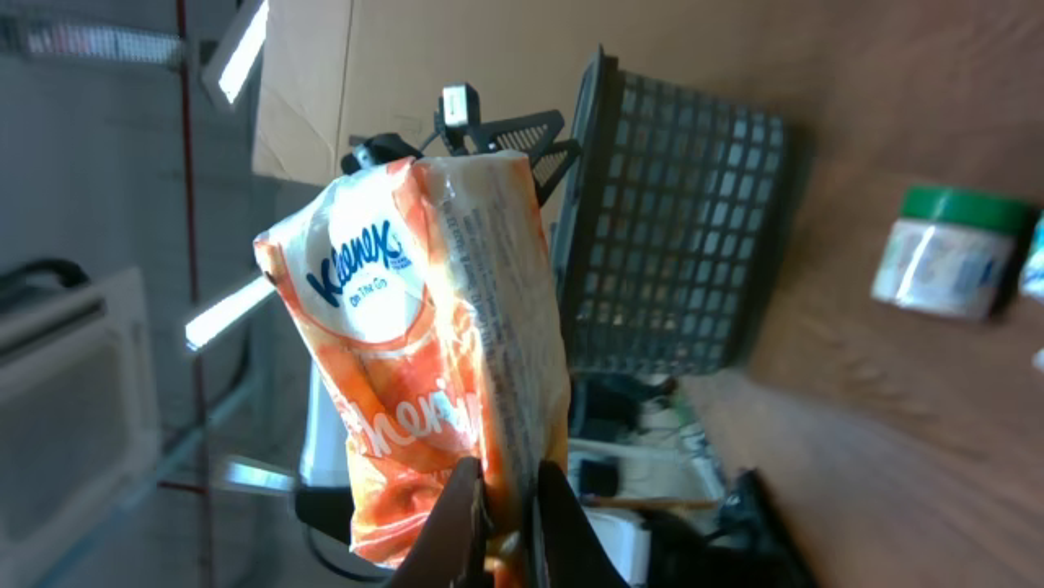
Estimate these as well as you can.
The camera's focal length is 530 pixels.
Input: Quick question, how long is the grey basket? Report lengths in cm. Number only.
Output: 35.8
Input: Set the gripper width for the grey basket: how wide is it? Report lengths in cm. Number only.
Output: 24.4
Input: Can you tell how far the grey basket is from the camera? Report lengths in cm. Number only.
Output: 62.8
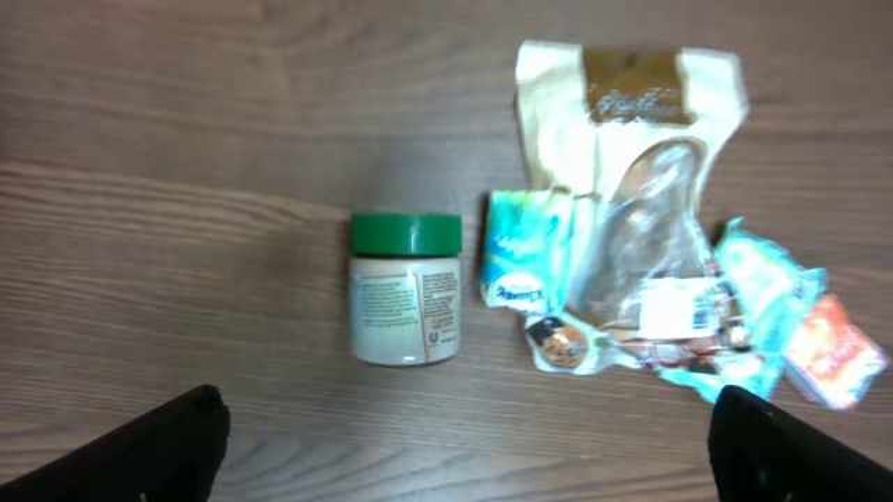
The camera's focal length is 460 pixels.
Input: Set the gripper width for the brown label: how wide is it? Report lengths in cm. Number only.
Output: 6.6
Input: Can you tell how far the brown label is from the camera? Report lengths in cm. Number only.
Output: 30.6
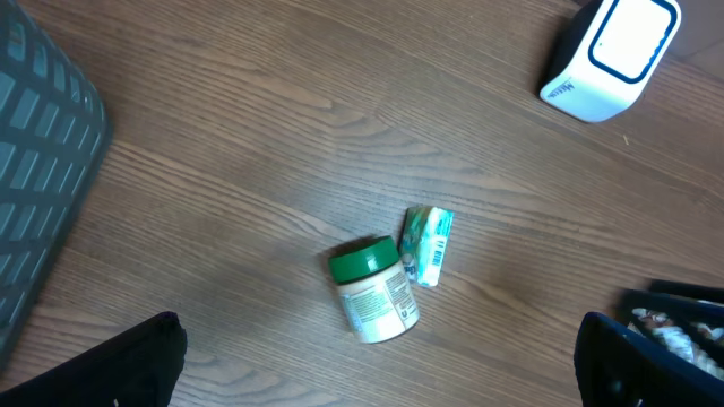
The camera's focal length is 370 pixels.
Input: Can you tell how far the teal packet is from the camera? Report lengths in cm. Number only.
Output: 35.5
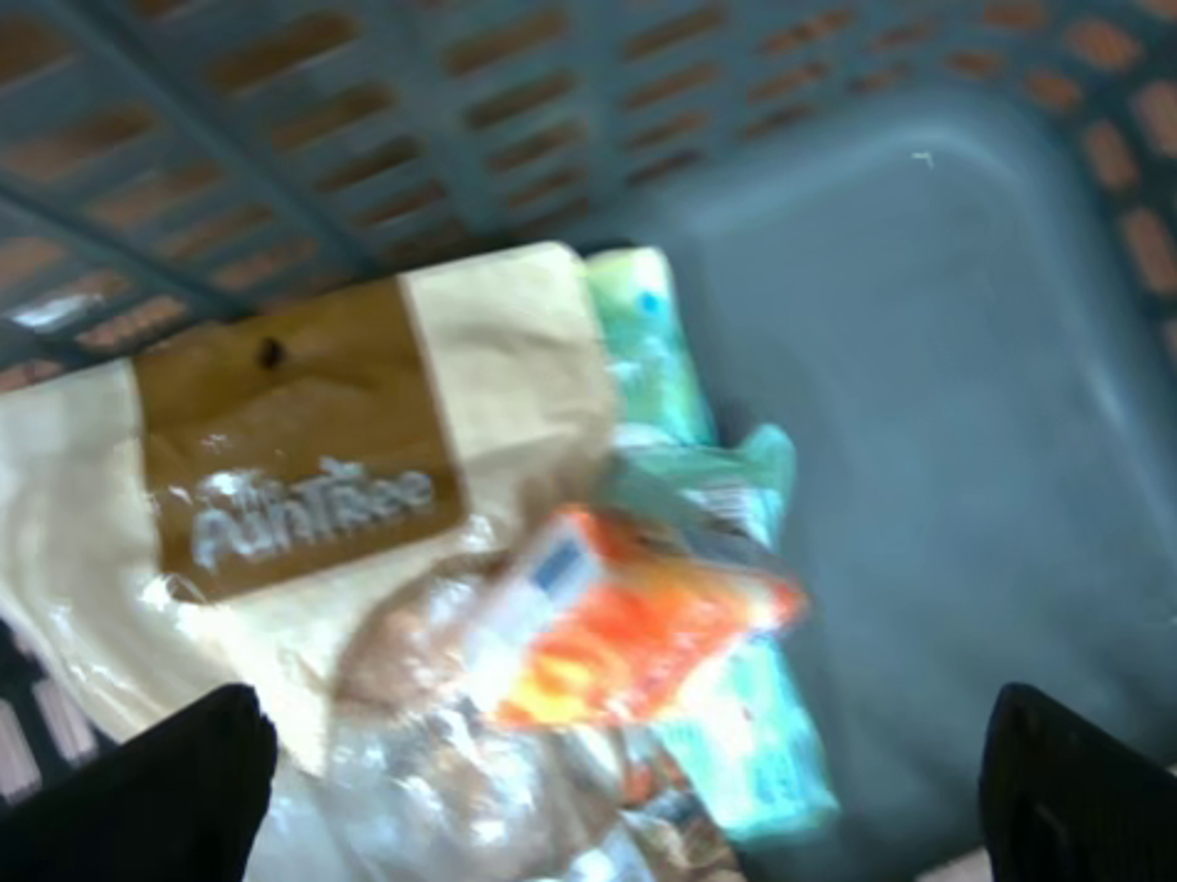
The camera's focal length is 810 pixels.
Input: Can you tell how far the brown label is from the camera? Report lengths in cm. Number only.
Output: 19.9
